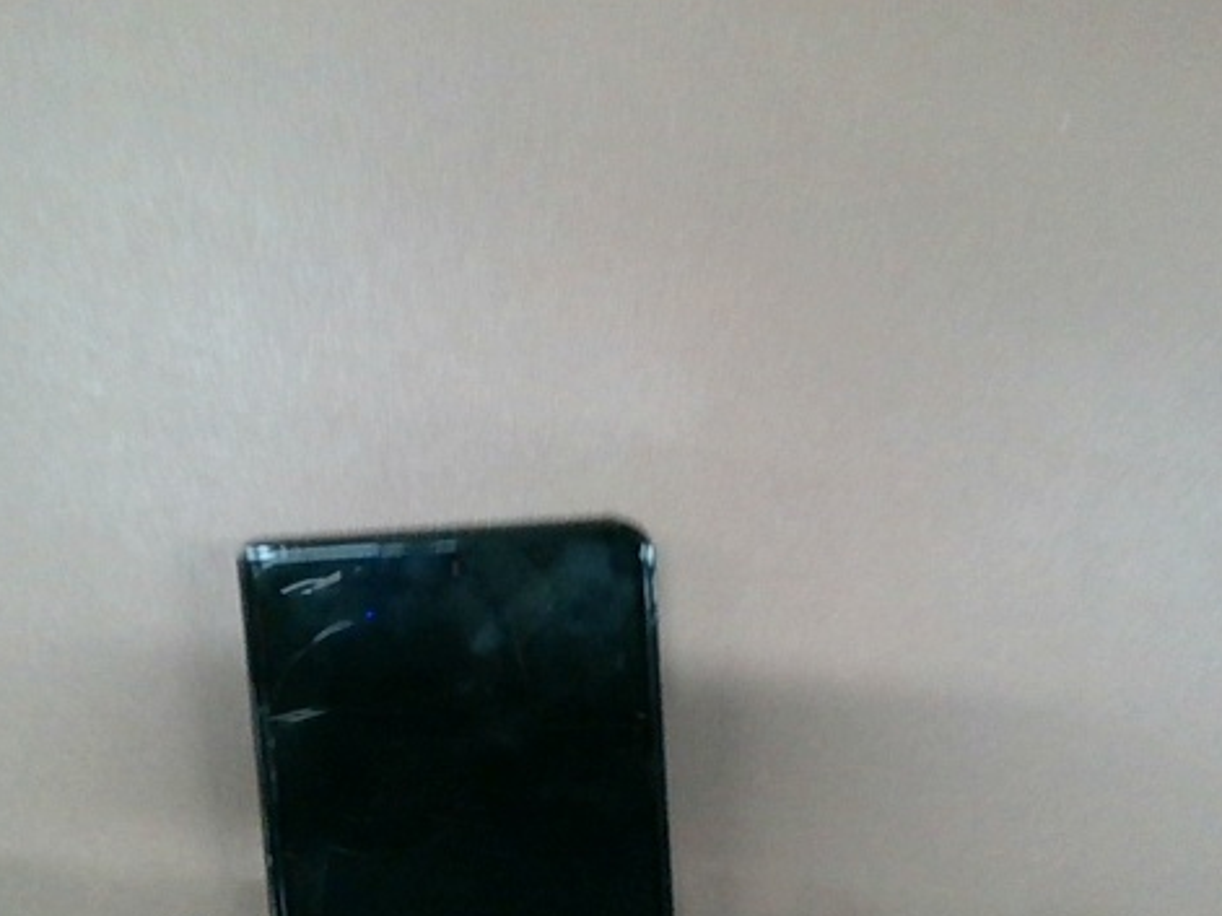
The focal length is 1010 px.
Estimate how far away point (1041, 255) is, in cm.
19.9
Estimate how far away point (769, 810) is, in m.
0.197
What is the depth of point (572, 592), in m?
0.176
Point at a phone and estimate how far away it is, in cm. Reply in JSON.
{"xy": [455, 686], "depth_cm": 17.4}
